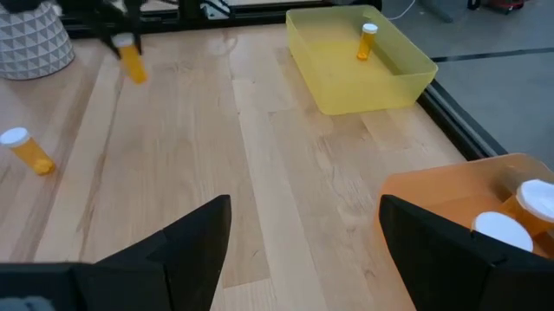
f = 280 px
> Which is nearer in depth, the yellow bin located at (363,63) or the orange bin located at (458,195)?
The orange bin.
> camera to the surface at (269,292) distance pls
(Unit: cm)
27.0 centimetres.
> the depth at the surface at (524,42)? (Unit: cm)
242.5 centimetres.
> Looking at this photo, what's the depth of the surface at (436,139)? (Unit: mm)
415 millimetres.
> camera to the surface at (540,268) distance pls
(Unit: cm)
5.4 centimetres.
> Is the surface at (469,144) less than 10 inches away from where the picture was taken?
Nope.
